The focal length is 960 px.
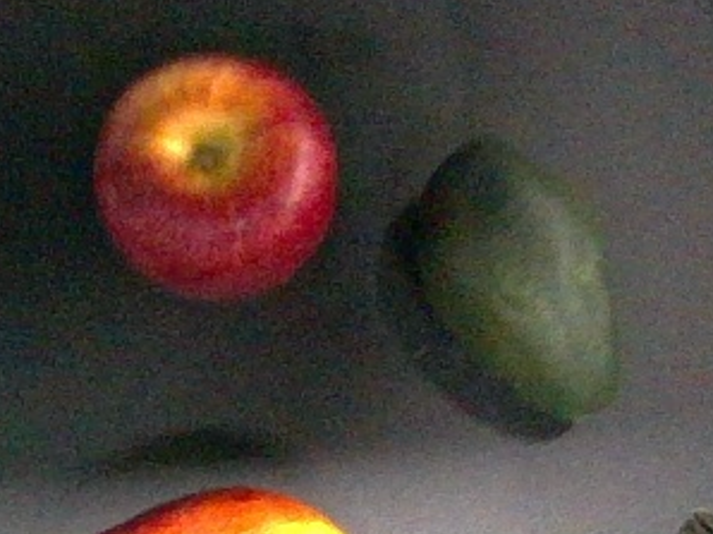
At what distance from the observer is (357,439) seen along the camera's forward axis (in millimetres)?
339

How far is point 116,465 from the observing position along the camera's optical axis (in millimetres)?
326

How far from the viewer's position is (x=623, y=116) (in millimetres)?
389

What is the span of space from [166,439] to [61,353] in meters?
0.050

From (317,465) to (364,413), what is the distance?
2.6 cm

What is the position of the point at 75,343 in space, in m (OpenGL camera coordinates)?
(-0.103, -0.028, -0.337)

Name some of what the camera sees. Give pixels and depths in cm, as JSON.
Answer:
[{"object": "dark green fruit", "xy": [510, 283], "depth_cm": 31.9}]

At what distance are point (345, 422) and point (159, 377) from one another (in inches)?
2.71

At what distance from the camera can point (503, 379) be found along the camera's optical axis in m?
0.332

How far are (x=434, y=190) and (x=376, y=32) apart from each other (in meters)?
0.085

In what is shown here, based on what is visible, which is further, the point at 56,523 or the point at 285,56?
the point at 285,56

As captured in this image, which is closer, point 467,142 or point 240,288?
point 240,288

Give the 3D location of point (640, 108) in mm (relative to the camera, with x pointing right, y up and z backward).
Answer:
(107, 60, -391)

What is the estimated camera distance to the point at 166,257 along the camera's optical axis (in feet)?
0.998

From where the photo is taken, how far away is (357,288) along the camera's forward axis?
0.355 metres

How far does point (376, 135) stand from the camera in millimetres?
375

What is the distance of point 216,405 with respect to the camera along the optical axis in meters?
0.336
